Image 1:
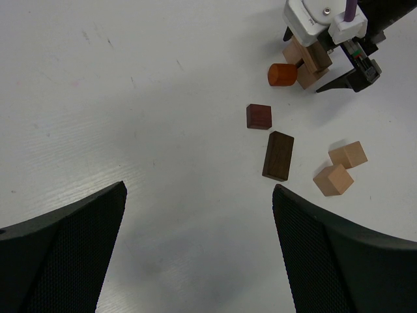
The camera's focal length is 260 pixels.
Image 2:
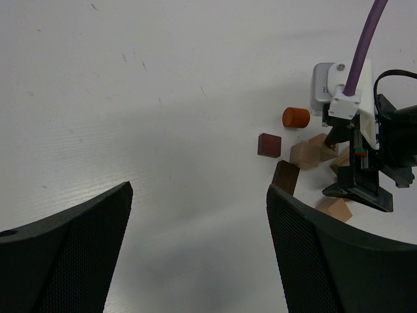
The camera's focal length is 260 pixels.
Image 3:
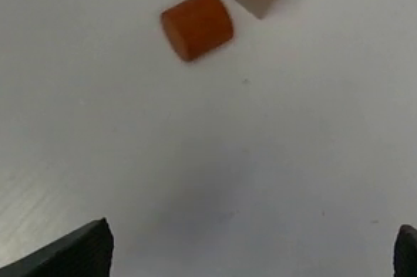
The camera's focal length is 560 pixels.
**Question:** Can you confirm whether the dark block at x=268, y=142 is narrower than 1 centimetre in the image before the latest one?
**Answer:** No

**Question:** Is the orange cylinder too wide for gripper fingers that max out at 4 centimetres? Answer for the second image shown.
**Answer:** No

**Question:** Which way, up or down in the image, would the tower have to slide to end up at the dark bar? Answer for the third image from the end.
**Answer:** Down

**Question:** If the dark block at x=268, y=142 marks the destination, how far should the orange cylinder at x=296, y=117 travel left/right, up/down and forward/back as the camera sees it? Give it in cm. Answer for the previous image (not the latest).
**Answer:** Left: 4.2 centimetres, down: 3.7 centimetres, back: 0.9 centimetres

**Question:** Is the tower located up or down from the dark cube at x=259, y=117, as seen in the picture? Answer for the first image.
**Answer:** Up

